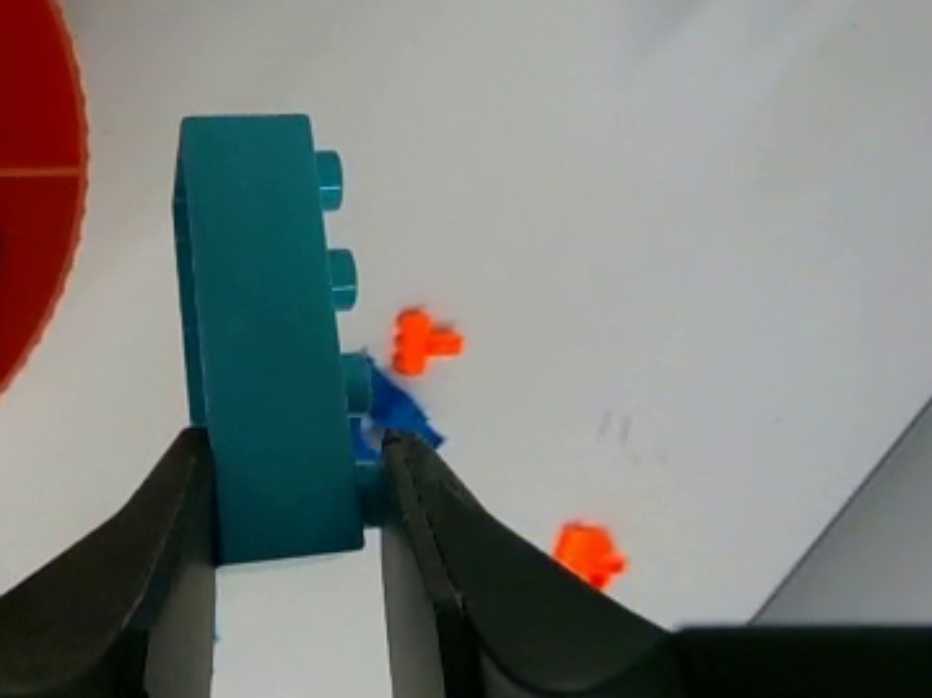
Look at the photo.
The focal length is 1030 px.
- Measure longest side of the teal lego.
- 6.1 centimetres.
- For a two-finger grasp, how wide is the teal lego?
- 2.1 centimetres.
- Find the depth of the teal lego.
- 13.5 centimetres.
